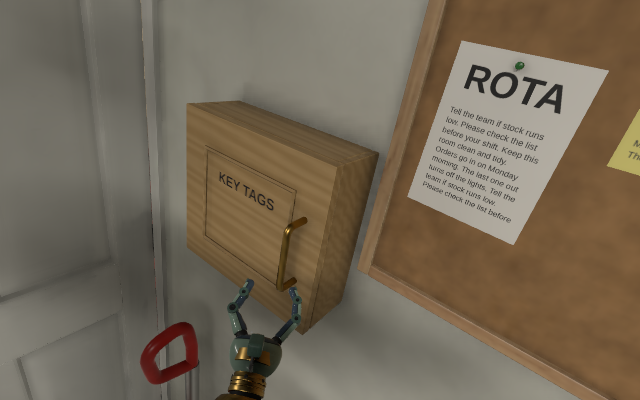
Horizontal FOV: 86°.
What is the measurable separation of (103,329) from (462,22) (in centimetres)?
122.5

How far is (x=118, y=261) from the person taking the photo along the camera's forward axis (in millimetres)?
1006

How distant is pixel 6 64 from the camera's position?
2.157 ft

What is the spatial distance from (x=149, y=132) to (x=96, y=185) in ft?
0.619

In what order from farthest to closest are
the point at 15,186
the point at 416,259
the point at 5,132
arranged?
1. the point at 15,186
2. the point at 5,132
3. the point at 416,259

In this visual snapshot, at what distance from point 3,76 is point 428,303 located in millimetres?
874

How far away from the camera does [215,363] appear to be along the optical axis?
3.423 feet

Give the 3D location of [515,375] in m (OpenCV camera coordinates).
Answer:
(0.277, 0.249, 0.491)

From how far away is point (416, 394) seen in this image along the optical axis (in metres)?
0.608

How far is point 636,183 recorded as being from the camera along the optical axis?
348mm

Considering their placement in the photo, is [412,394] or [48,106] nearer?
[412,394]

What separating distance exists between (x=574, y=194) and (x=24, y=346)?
1227mm

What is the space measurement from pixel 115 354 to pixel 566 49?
1.390 metres

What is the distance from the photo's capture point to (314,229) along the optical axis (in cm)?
48.8

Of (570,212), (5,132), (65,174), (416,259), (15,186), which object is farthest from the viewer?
(65,174)

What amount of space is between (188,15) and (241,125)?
0.349 metres

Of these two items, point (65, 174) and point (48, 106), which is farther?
point (65, 174)

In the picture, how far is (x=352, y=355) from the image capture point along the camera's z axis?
2.227 ft

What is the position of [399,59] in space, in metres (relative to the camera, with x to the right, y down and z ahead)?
(0.108, -0.192, 0.472)

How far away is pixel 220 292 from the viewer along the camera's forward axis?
0.917 meters

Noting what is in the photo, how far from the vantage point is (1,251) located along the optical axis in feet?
2.551

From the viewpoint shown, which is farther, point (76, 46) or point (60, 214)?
point (60, 214)

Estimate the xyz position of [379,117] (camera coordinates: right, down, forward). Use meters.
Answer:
(0.088, -0.122, 0.512)
